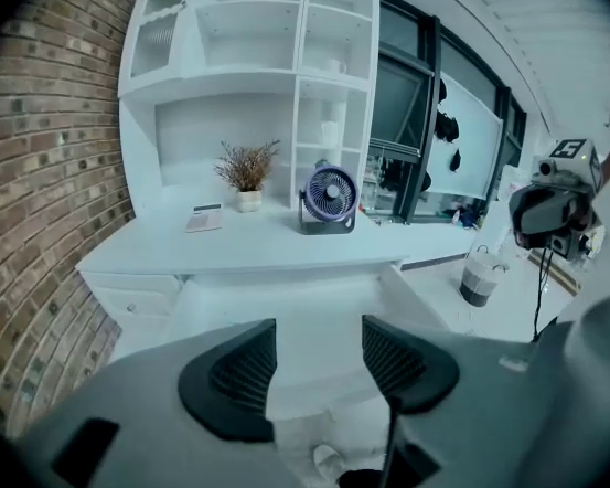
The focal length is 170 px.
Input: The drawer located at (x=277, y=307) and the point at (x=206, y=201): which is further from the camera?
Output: the point at (x=206, y=201)
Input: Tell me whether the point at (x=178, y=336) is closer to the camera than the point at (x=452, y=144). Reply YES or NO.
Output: YES
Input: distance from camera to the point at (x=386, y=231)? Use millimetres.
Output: approx. 1467mm
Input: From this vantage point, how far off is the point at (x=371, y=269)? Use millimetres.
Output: approx. 471mm
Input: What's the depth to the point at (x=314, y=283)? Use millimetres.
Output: approx. 453mm
